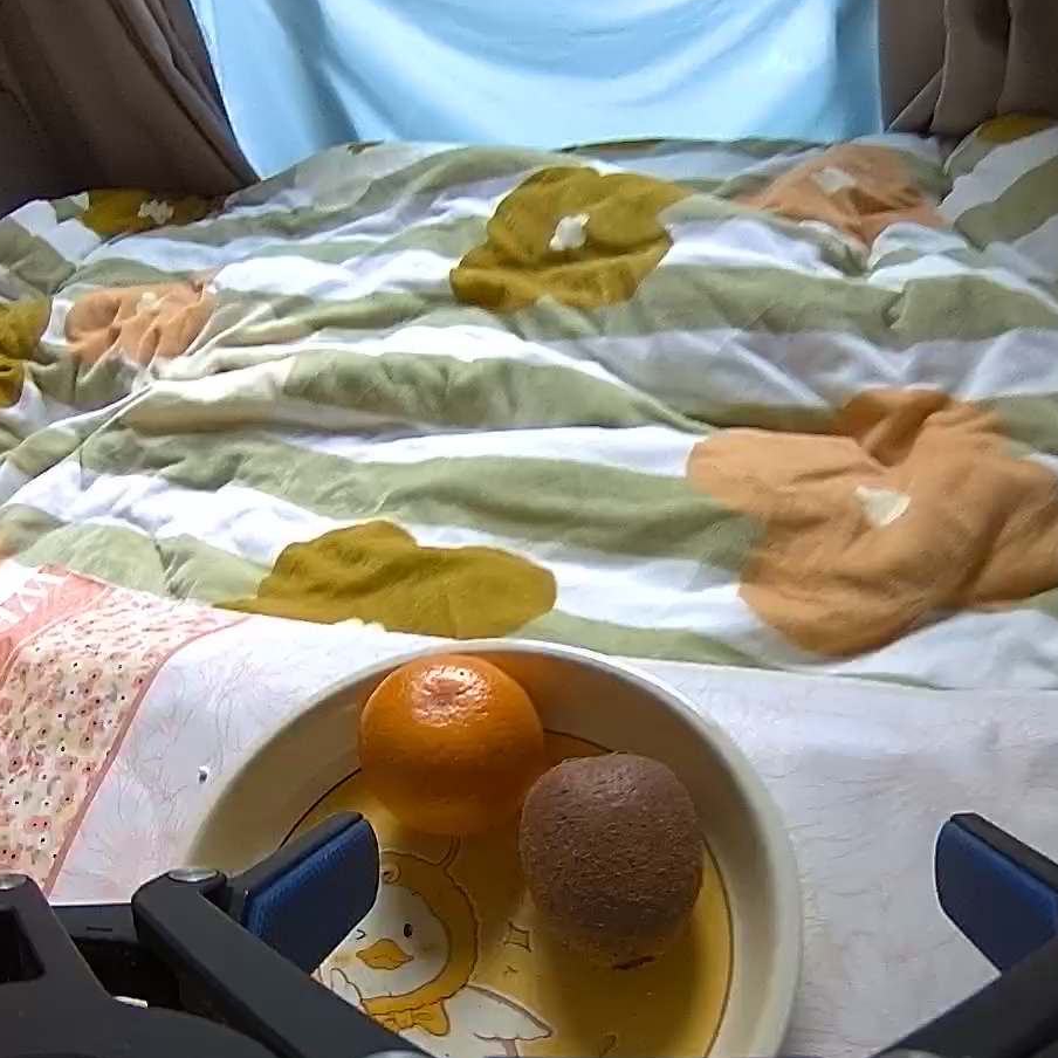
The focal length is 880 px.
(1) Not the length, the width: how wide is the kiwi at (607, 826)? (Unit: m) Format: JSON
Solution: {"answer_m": 0.051}
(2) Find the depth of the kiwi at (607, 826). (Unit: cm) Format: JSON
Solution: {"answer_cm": 23.6}
